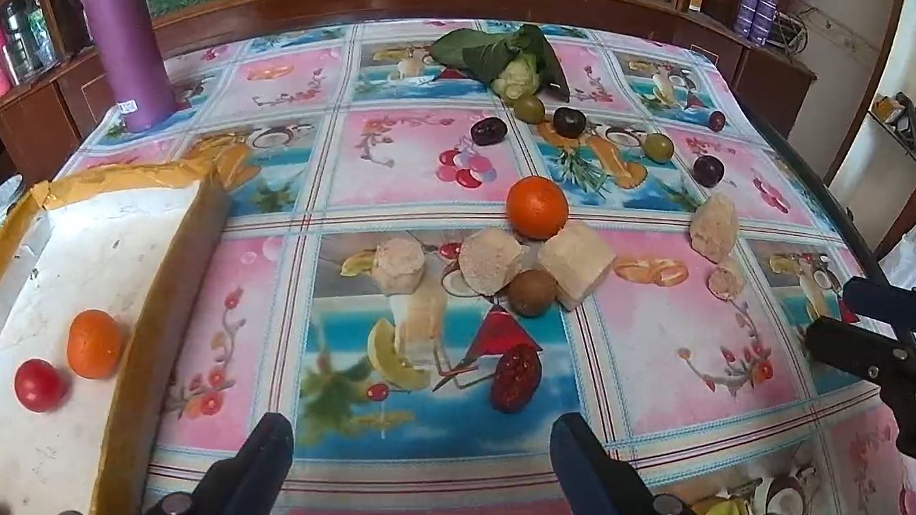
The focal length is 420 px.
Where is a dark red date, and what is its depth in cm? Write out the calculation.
Position in the image: (515, 380)
Endpoints: (505, 413), (528, 344)
Size in the image = √((528 - 505)² + (413 - 344)²) = 73 px
Actual size ≈ 3.0 cm
Distance from the camera = focal length · actual size / size in the image = 420 · 3.0 / 73 = 17.3 cm
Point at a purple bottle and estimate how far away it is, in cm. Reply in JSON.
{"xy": [120, 25], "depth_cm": 25.2}
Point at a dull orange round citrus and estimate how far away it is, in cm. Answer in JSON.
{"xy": [535, 201], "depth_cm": 20.9}
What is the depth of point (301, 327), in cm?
19.7
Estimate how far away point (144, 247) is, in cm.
22.9
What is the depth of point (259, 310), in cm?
20.2
